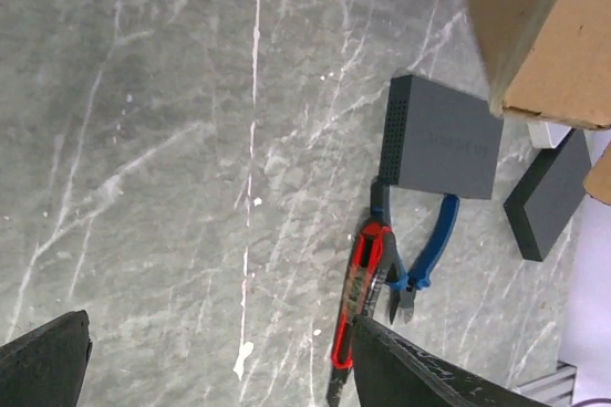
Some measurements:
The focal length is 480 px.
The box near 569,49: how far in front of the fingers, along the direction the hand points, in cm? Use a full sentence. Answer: The remaining forward travel before the fingers are even with the box near 569,49 is 15.3 centimetres.
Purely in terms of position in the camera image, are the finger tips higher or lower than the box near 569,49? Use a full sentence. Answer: The finger tips are lower in the camera image.
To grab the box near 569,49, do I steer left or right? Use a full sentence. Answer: Compared with the jaws, the box near 569,49 is off to the right.
